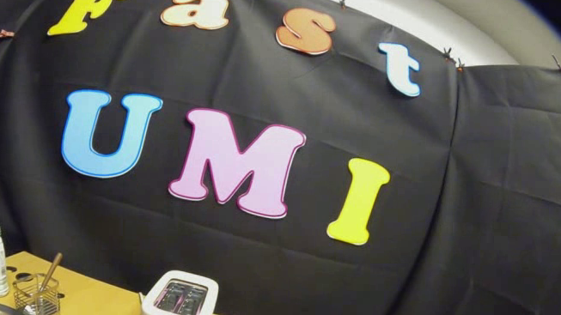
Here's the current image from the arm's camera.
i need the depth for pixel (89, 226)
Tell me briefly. The distance between the lens and pixel (89, 226) is 73.4 cm.
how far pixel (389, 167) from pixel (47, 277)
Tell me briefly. From pixel (389, 167) to pixel (47, 277) it is 114.9 cm.
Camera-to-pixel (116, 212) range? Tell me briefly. From the lens, pixel (116, 212) is about 76.7 cm away.
